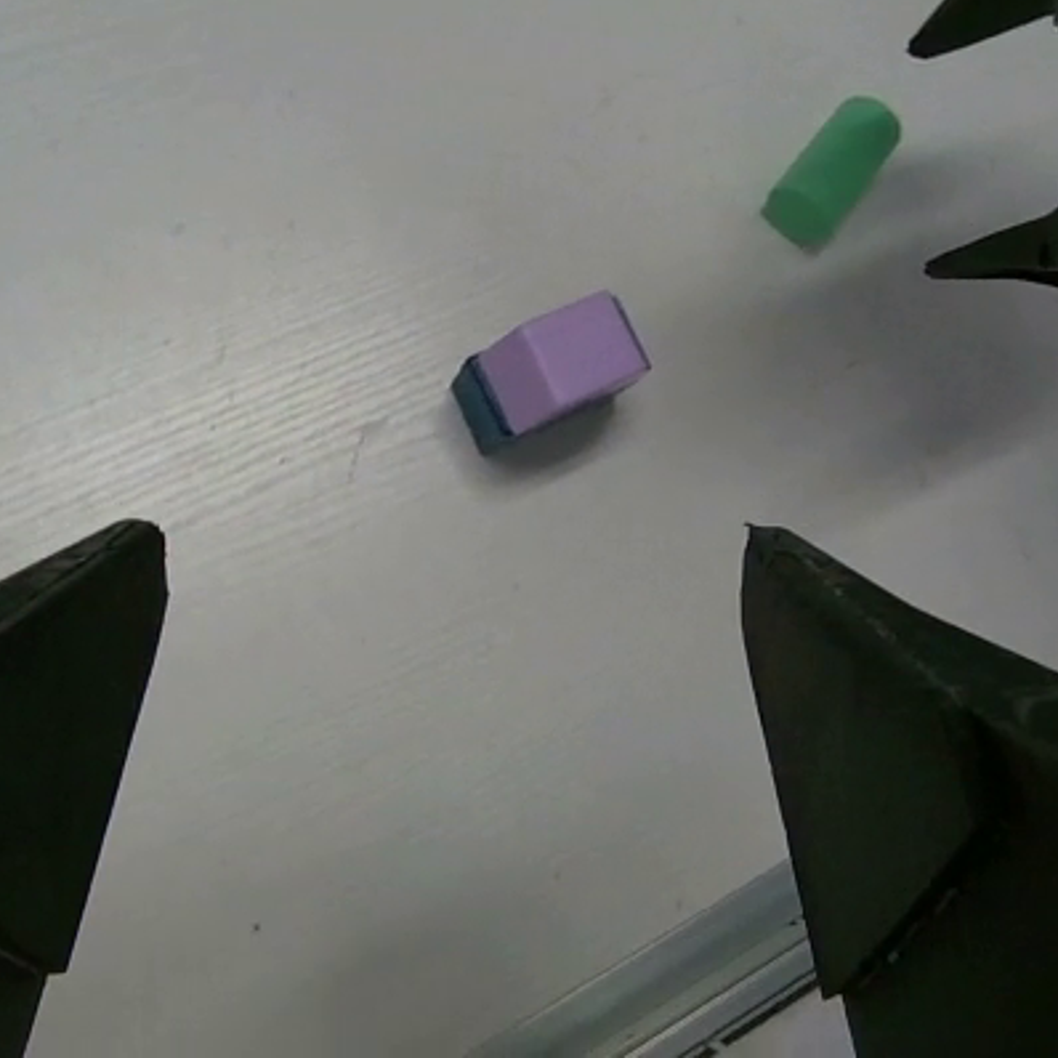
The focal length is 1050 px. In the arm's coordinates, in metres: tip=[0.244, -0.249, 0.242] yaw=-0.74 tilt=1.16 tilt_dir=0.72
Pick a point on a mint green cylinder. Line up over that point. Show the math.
Mint green cylinder: at (833, 174)
Where the gripper would land: (309, 643)
Offset right in the picture ≈ 0.196 m
Offset up in the picture ≈ 0.187 m
Picture right, in the arm's axes = (cos(yaw), sin(yaw)) = (cos(-0.74), sin(-0.74)) = (0.738, -0.674)
Picture up, in the arm's axes = (-sin(yaw), cos(yaw)) = (0.674, 0.738)
Move = offset right · picture right + offset up · picture up = 0.196 · (0.738, -0.674) + 0.187 · (0.674, 0.738) = (0.271, 0.006) m
Goal = tip + move = (0.244, -0.249) + (0.271, 0.006) = (0.515, -0.243) m
Length of the move = √(0.271² + 0.006²) = 0.271 m
Already lined up (within 0.02 m)? 0.271 ≥ 0.02, so no
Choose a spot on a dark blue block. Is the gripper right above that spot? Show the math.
Dark blue block: at (471, 392)
Where the gripper would land: (309, 643)
Offset right in the picture ≈ 0.048 m
Offset up in the picture ≈ 0.085 m
Picture right, in the arm's axes = (cos(yaw), sin(yaw)) = (cos(-0.74), sin(-0.74)) = (0.738, -0.674)
Picture up, in the arm's axes = (-sin(yaw), cos(yaw)) = (0.674, 0.738)
Move = offset right · picture right + offset up · picture up = 0.048 · (0.738, -0.674) + 0.085 · (0.674, 0.738) = (0.093, 0.030) m
Goal = tip + move = (0.244, -0.249) + (0.093, 0.030) = (0.337, -0.219) m
Length of the move = √(0.093² + 0.030²) = 0.098 m
Lined up (within 0.02 m)? 0.098 ≥ 0.02, so no
